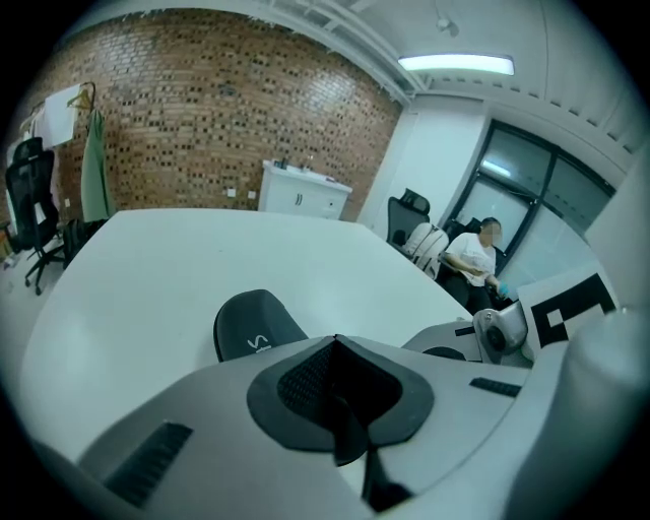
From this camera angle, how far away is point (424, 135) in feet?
5.193

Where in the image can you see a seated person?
(472, 255)

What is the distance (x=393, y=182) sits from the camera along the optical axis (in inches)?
82.11

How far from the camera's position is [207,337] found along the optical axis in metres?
0.119

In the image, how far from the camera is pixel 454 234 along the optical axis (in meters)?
1.612

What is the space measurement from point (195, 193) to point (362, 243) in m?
1.886

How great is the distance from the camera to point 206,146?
1076 mm

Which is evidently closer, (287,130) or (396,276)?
(396,276)

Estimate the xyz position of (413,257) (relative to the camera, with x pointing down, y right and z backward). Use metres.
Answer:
(-0.010, 0.608, -1.035)

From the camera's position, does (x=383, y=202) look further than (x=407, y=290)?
Yes

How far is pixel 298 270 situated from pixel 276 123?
187.1cm

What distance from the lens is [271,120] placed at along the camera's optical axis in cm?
123.5

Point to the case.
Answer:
(255, 323)

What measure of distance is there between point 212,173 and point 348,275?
6.107 ft

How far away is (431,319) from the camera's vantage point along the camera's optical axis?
0.815 ft

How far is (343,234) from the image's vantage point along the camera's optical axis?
0.437m

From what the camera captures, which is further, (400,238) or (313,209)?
(313,209)

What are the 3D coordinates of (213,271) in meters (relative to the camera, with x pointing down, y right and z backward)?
(0.018, -0.162, -0.185)

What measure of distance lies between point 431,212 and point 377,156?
1.234 metres
